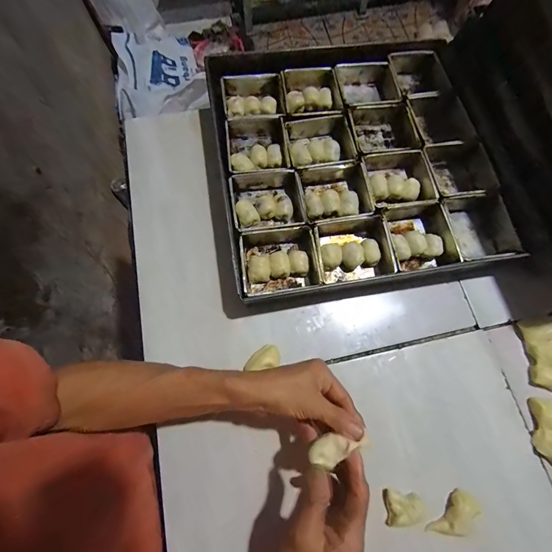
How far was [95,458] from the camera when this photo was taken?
29.8 cm

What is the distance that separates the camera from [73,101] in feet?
2.906

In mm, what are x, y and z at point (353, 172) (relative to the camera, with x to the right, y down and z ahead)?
(152, -205, 572)

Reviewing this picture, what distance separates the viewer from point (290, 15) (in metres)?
1.897

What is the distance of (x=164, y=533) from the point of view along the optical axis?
34.9 centimetres

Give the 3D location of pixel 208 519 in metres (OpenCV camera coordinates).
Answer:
(-0.085, 0.303, 0.360)

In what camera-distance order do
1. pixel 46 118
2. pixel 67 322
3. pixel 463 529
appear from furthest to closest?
pixel 46 118
pixel 67 322
pixel 463 529

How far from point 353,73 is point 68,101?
84.9 centimetres

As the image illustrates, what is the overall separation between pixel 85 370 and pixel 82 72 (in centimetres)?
102.1

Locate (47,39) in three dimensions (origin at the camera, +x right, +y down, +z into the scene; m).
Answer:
(-0.547, -0.567, 0.694)

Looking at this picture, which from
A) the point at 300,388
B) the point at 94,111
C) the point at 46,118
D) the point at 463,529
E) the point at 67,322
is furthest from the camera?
the point at 94,111

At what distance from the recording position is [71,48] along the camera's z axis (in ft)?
2.645

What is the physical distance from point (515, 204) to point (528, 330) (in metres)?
0.191

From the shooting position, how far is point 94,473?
29.0cm

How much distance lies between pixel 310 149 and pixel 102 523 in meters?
0.566

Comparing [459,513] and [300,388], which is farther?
[459,513]

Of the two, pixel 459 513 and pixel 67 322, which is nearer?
pixel 459 513

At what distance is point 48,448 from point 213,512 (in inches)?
8.59

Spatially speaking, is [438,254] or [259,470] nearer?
[259,470]

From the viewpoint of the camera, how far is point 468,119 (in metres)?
0.496

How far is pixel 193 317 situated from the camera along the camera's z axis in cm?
72.2

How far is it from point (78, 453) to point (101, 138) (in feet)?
3.703

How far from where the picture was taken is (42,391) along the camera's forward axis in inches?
10.48
